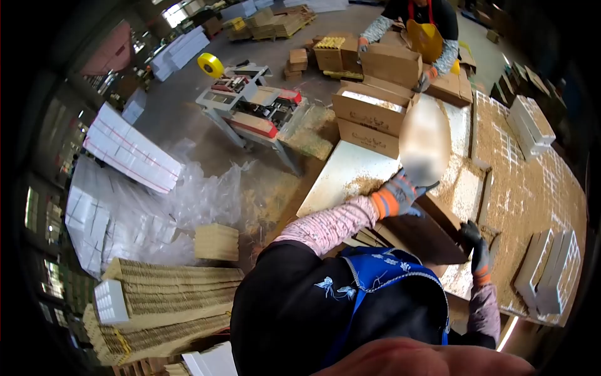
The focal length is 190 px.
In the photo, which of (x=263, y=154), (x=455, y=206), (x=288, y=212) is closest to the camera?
(x=455, y=206)

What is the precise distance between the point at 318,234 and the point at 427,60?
1.180 metres

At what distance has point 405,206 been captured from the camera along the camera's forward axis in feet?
1.348

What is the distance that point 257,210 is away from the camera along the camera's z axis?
1671mm

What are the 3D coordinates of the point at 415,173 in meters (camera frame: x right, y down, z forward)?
(0.507, -0.060, 0.816)

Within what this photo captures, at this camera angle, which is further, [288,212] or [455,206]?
[288,212]

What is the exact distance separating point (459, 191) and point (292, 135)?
3.121ft

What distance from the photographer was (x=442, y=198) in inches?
27.09

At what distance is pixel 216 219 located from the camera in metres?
1.685

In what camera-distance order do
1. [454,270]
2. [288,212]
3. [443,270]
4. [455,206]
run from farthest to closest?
1. [288,212]
2. [455,206]
3. [454,270]
4. [443,270]

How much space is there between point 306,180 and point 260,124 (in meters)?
0.663

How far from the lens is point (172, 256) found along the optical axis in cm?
135.7

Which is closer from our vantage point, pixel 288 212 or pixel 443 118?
pixel 443 118

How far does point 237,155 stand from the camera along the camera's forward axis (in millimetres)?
1950

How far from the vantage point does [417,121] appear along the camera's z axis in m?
0.866

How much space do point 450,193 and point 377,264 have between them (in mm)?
639

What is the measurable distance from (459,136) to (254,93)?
1.222m

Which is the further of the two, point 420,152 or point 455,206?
point 420,152

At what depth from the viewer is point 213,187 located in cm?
181.5

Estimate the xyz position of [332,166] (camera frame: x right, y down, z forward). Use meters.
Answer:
(0.110, -0.088, 0.890)

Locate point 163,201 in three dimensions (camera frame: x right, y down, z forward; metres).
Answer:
(-1.705, 0.187, 1.786)

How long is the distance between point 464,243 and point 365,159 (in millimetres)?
582

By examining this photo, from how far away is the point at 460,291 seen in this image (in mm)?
523
